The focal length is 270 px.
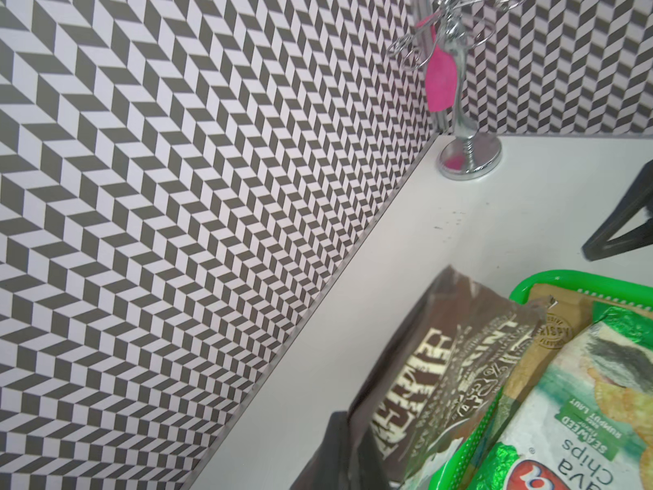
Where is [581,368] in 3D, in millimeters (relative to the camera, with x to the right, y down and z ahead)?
(287, 130, 293)

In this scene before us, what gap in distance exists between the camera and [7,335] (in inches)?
13.48

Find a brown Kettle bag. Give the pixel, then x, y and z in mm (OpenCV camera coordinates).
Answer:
[441,373], at (44, 45, 100)

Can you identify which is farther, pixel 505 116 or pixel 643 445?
pixel 505 116

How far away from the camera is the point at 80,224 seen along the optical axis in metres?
0.363

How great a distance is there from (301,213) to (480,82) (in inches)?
21.65

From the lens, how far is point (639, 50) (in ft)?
1.610

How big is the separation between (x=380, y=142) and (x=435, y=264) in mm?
323

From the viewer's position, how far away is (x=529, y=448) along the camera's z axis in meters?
0.281

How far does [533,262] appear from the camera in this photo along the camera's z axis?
18.72 inches

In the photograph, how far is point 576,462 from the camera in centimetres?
26.3

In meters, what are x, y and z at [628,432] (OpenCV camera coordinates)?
(0.302, 0.175, 0.254)

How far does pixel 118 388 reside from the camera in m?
0.441

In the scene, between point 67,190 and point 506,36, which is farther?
point 506,36

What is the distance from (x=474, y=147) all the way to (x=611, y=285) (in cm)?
43.6

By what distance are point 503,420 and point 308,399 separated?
13.26 inches

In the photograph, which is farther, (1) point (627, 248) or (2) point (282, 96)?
(2) point (282, 96)

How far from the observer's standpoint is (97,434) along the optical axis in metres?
0.438
